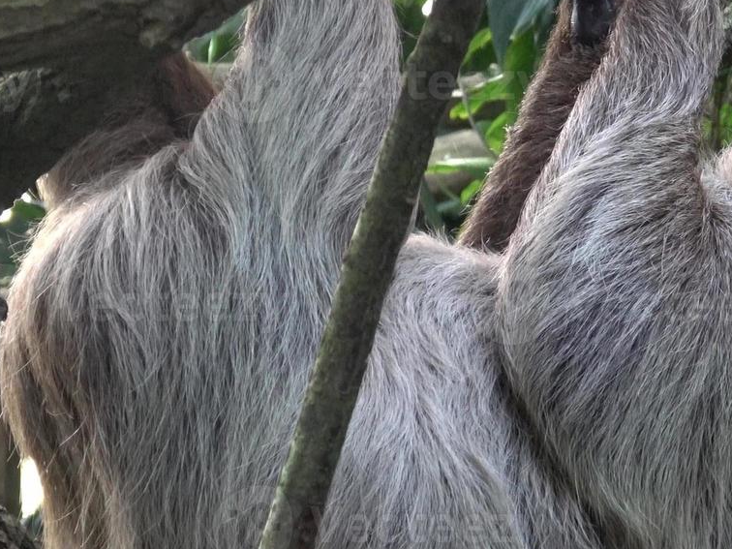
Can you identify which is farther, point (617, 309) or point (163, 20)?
point (617, 309)

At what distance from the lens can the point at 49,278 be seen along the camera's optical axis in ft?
13.4

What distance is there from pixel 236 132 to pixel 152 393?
0.74 metres

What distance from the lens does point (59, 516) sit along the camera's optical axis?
14.7ft

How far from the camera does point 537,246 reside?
4.10 meters

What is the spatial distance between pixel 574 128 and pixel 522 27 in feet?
5.96

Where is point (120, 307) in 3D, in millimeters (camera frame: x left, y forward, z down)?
(651, 4005, 89)

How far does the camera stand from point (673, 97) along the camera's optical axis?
13.6 feet

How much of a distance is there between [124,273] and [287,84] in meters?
0.67

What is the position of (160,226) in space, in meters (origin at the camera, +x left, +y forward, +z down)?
(0.55, 4.07, -0.13)

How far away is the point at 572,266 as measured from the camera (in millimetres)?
4045

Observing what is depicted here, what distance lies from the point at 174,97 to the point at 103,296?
724 mm

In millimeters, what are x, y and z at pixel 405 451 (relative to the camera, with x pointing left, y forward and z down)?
(-107, 4051, 484)

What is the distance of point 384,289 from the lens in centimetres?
257

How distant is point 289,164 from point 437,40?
1564 millimetres

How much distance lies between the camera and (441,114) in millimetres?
2506

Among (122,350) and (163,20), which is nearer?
(163,20)

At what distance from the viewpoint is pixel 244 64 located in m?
4.08

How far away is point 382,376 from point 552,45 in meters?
1.37

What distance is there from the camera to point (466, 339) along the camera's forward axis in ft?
14.0

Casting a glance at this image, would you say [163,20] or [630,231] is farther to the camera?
[630,231]
